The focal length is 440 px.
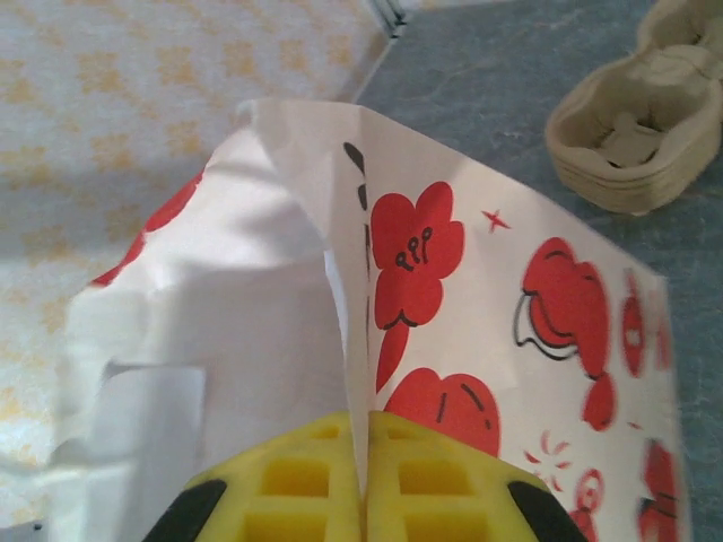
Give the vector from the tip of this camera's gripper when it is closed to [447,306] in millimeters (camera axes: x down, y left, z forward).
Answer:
(-24, -22, 29)

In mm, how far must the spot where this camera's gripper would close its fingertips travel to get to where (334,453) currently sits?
23

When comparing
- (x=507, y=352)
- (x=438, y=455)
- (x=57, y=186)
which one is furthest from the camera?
(x=57, y=186)

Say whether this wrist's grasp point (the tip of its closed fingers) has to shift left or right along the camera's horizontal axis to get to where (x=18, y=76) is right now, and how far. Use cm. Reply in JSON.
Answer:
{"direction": "left", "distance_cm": 38.6}

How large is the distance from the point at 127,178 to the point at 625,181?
1.905 ft

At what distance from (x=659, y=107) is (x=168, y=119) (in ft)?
1.872

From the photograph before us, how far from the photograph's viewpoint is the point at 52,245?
55.4cm

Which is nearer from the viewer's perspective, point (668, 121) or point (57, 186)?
point (668, 121)

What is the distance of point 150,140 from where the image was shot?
0.596 m

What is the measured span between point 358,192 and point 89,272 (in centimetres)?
63.1

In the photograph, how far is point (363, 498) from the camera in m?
0.060

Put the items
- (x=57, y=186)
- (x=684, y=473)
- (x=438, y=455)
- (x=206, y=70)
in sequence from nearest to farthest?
(x=438, y=455) < (x=684, y=473) < (x=57, y=186) < (x=206, y=70)

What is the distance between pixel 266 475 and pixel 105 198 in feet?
2.039

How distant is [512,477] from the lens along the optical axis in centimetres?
6.4

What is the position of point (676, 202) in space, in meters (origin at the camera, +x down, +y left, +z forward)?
(-0.055, -0.263, 0.372)

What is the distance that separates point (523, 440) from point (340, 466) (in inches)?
3.91

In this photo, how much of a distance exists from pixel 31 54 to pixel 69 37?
4.5cm

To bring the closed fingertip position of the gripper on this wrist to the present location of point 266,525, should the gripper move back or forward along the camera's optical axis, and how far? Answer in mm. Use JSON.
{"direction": "back", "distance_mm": 35}

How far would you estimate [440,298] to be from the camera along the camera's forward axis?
0.120 meters

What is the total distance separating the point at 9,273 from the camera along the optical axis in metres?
0.532

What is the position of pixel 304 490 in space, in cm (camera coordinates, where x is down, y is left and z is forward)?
(3.6, 1.0, 7.1)

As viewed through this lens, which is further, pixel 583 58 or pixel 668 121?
pixel 583 58

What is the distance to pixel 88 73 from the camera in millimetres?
527

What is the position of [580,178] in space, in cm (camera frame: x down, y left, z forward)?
(-7.1, -17.2, 35.3)

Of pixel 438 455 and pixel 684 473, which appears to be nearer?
pixel 438 455

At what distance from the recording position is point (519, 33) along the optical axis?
56.9 cm

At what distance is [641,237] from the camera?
1.229 feet
